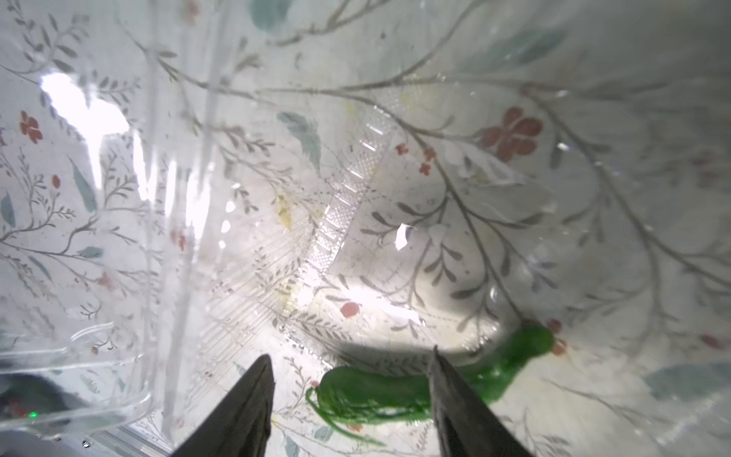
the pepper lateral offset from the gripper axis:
right 0.002 metres
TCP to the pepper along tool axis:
0.015 metres
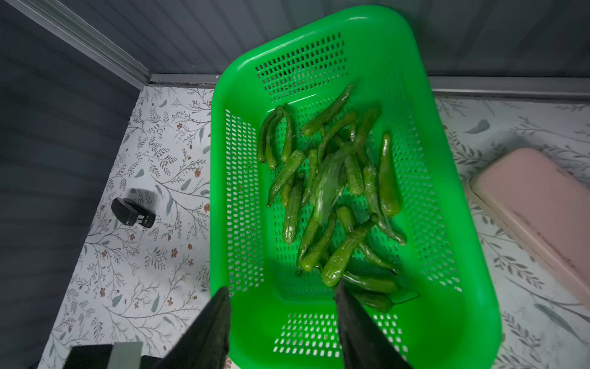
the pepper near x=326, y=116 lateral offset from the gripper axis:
right 0.060 metres
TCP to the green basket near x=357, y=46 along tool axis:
0.263 metres
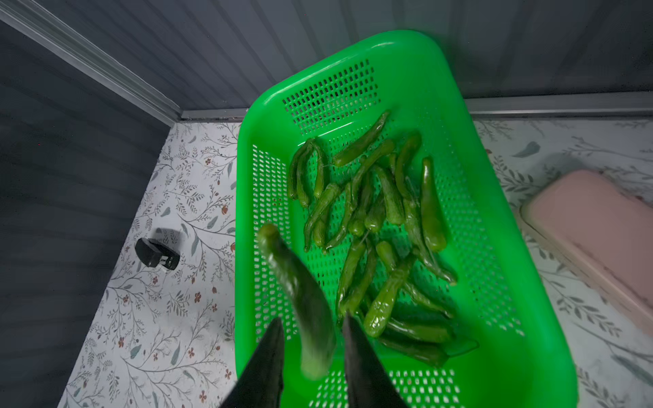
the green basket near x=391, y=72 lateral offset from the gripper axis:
right 0.094 metres
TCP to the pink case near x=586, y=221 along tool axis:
0.114 metres
